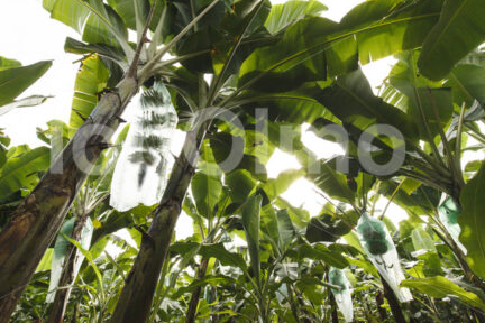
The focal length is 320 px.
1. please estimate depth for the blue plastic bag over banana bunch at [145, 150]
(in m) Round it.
2.98 m
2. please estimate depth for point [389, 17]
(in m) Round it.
3.64 m
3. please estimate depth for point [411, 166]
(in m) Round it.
3.87 m
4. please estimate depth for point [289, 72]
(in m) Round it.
4.15 m
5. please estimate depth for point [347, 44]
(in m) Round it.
3.90 m
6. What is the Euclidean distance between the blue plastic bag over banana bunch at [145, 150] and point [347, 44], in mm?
2704 mm
